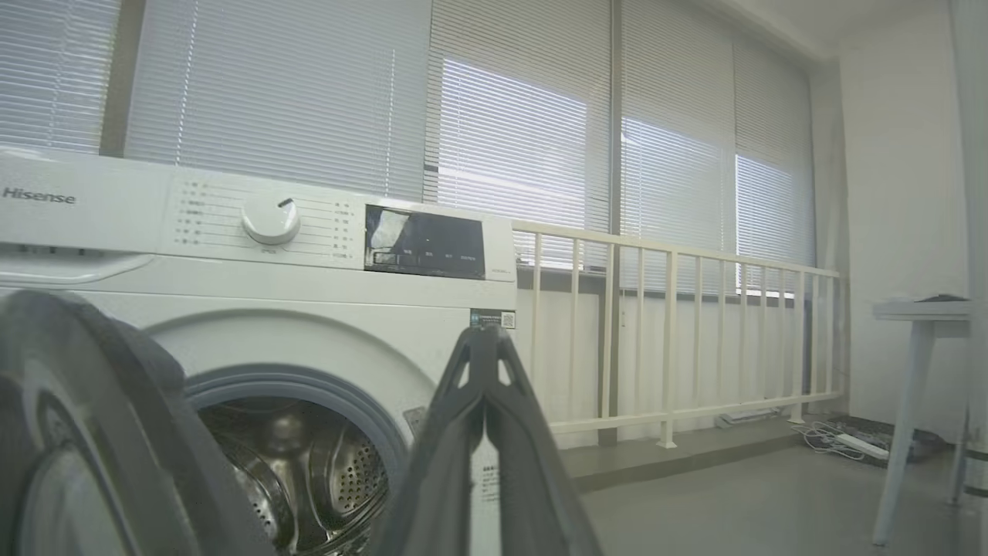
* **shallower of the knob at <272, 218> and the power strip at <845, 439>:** The knob.
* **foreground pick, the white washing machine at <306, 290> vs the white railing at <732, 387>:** The white washing machine.
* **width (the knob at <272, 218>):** 5.6 cm.
